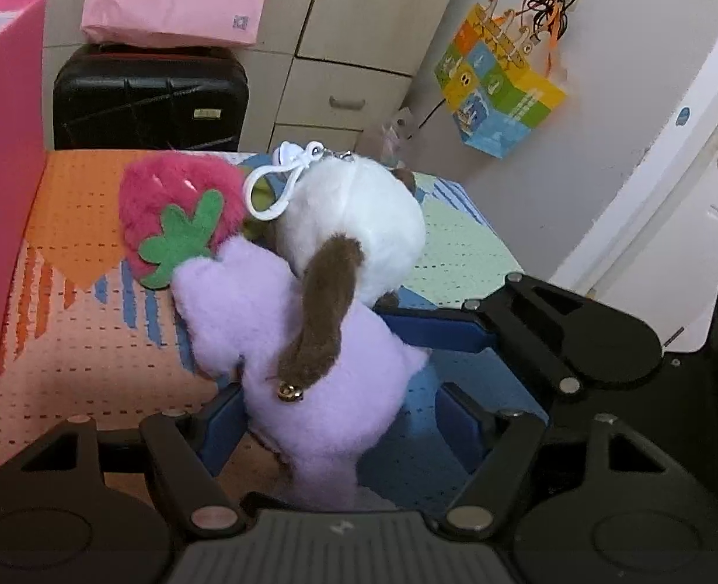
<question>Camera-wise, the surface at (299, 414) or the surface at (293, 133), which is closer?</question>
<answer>the surface at (299, 414)</answer>
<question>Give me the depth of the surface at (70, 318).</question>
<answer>6.3 inches</answer>
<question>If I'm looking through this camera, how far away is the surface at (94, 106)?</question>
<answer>22.4 inches</answer>
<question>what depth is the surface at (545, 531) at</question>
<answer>2.2 inches</answer>
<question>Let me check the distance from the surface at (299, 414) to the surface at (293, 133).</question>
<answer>40.9 inches</answer>
